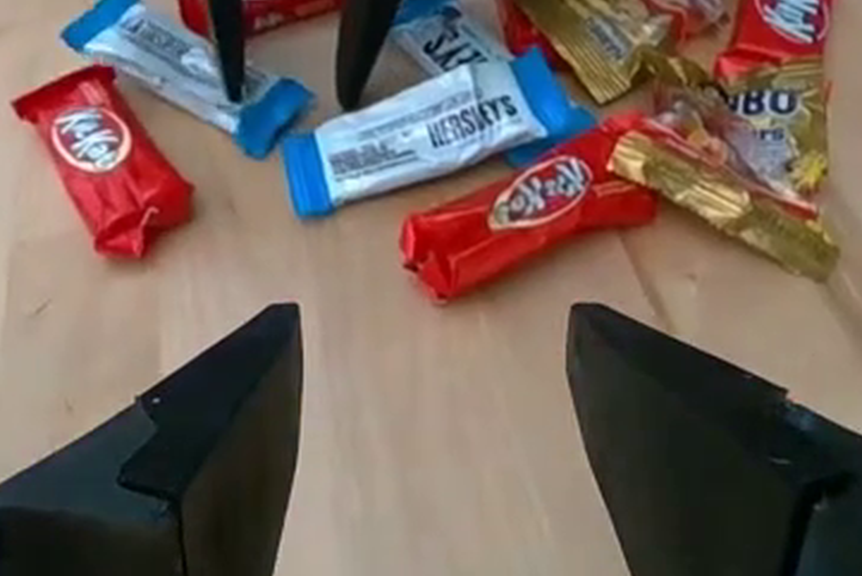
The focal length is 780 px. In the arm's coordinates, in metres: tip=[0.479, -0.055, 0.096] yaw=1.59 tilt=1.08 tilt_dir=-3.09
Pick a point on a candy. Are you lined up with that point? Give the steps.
Candy: pixel (130, 190)
Where the gripper would land if lowered straight down: (439, 569)
Offset right in the image ≈ -0.090 m
Offset up in the image ≈ 0.111 m
Image right, in the arm's axes = (cos(yaw), sin(yaw)) = (cos(1.59), sin(1.59)) = (-0.019, 1.000)
Image up, in the arm's axes = (-sin(yaw), cos(yaw)) = (-1.000, -0.019)
Move = offset right × image right + offset up × image up = -0.090 × (-0.019, 1.000) + 0.111 × (-1.000, -0.019) = (-0.109, -0.092) m
Target = tip + move = (0.479, -0.055) + (-0.109, -0.092) = (0.370, -0.147) m
Length of the move = √((-0.109)² + (-0.092)²) = 0.143 m
Lined up (within 0.02 m)? 0.143 ≥ 0.02, so no
